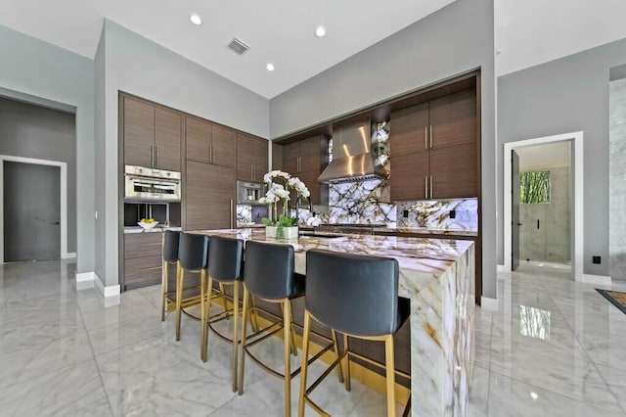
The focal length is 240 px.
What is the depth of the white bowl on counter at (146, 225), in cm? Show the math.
Edges: (137, 223), (158, 223)
True span ≈ 28.5 cm
Span in pixels = 158 − 137 = 21 px
Depth = focal length × true span ÷ span in pixels = 240 × 28.5 ÷ 21 = 325.7 cm
